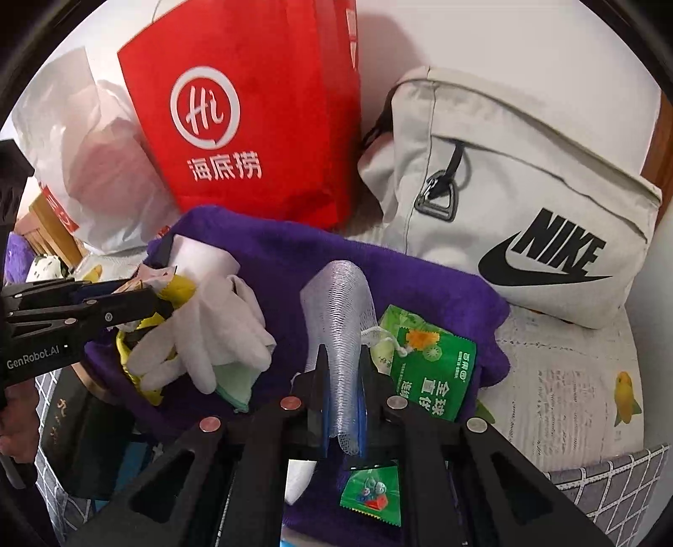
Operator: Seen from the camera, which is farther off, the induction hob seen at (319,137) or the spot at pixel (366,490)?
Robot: I can't see the induction hob here.
Operator: Find a grey Nike bag. Give the pixel, then the depth in centimetres.
Robot: (525,211), 14.8 centimeters
Operator: Point to the towel.
Robot: (420,274)
Operator: Given 35 centimeters, is the green wipes pack seen at (433,370) nearer the camera than that?
Robot: Yes
